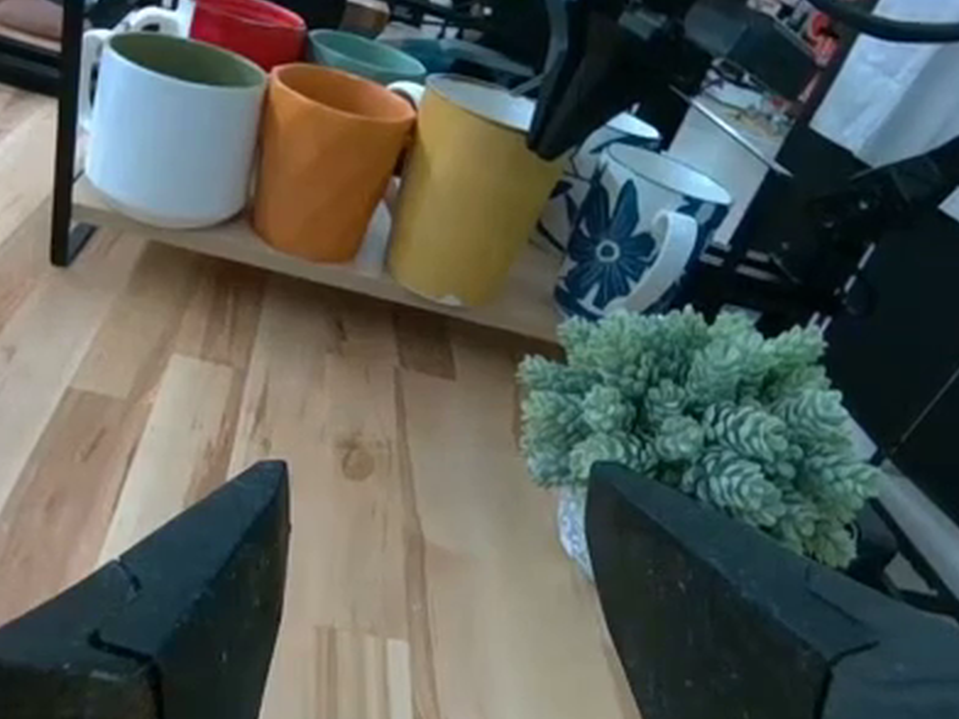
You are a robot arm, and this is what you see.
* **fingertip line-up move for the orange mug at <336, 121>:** Left: 34 millimetres and up: 31 millimetres.
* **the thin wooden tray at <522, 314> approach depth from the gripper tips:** 408 millimetres.
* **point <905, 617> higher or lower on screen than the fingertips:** Lower.
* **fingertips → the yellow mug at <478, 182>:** 378 millimetres.
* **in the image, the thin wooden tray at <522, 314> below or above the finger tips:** Above.
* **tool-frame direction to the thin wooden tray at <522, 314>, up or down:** Down.
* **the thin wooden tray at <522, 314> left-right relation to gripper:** Right.
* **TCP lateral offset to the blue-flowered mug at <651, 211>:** Right: 153 millimetres.
